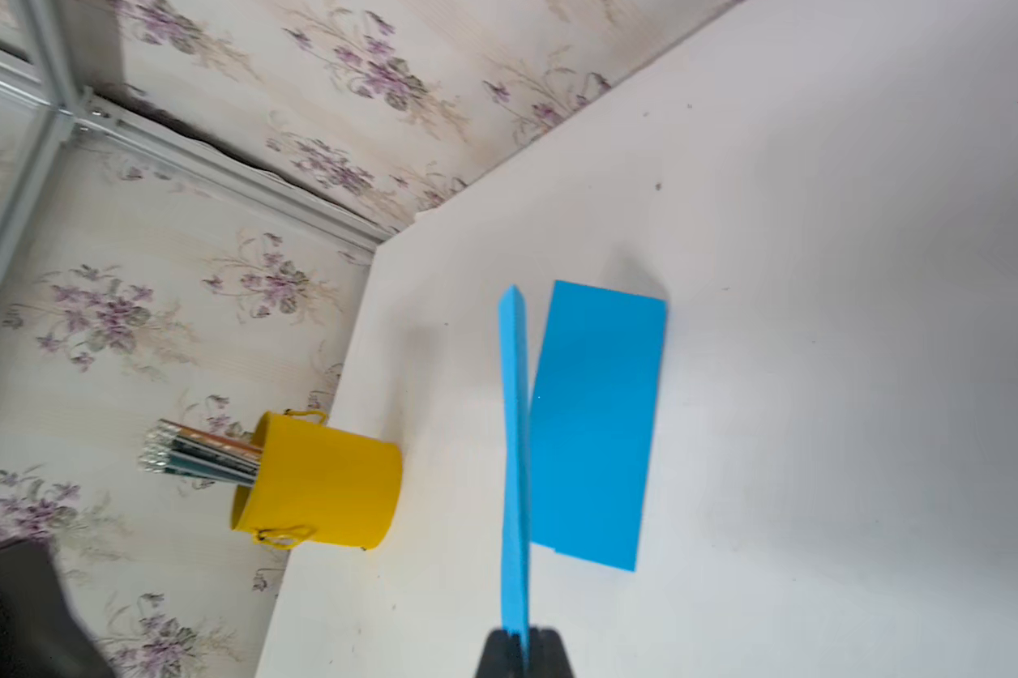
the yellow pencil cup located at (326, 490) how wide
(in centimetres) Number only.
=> 11.3
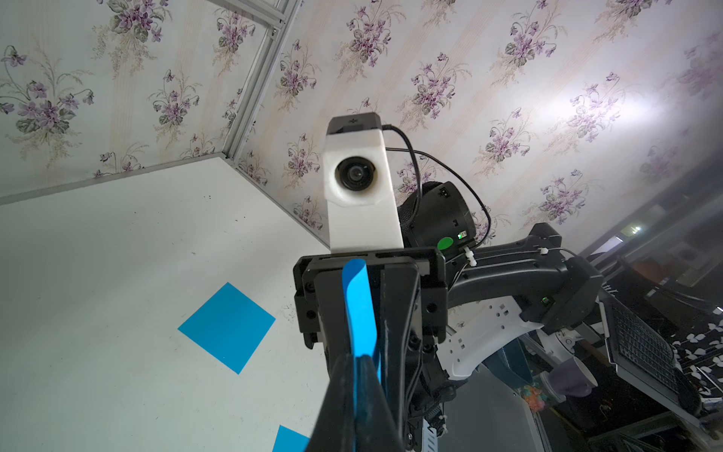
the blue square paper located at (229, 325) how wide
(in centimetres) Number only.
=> 11.9
